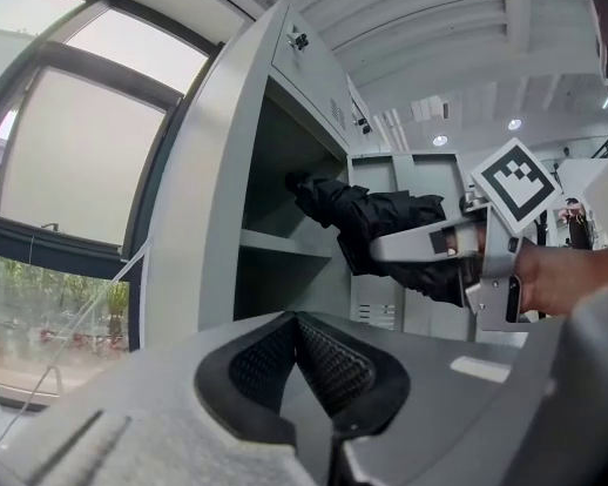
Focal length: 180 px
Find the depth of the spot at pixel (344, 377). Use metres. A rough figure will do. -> 0.07
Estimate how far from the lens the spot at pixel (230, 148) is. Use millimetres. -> 139
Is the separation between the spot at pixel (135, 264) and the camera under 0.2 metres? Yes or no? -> no
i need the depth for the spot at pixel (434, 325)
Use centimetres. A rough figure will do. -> 28
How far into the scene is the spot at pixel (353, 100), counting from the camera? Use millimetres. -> 482
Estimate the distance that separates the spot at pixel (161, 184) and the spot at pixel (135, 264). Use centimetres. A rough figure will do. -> 35
